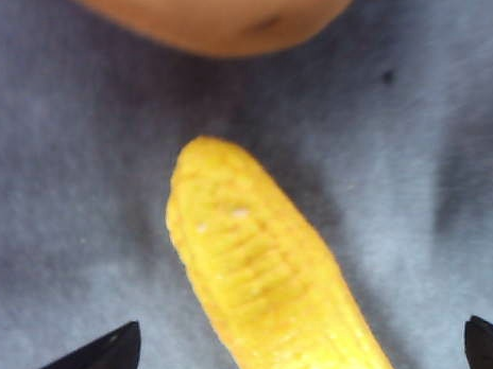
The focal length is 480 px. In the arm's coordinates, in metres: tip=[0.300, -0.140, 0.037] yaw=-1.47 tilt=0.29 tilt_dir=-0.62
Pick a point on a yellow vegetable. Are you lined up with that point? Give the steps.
Yellow vegetable: pixel (298, 341)
Where the gripper would land: (304, 334)
Gap right in the picture ≈ -0.004 m
Gap up in the picture ≈ 0.000 m
Picture right, in the arm's axes = (cos(yaw), sin(yaw)) = (cos(-1.47), sin(-1.47)) = (0.101, -0.995)
Picture up, in the arm's axes = (-sin(yaw), cos(yaw)) = (0.995, 0.101)
Move = gap right × picture right + gap up × picture up = -0.004 × (0.101, -0.995) + 0.000 × (0.995, 0.101) = (0.000, 0.004) m
Goal = tip + move = (0.300, -0.140) + (0.000, 0.004) = (0.300, -0.136) m
Length of the move = √(0.000² + 0.004²) = 0.004 m
Lined up (within 0.02 m)? 0.004 < 0.02, so yes
